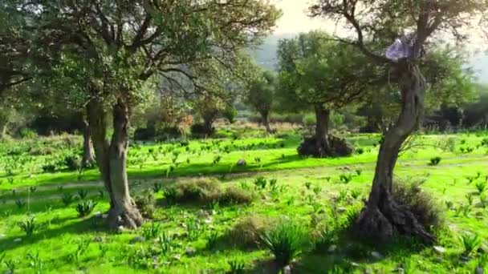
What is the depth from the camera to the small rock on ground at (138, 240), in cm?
1048.4
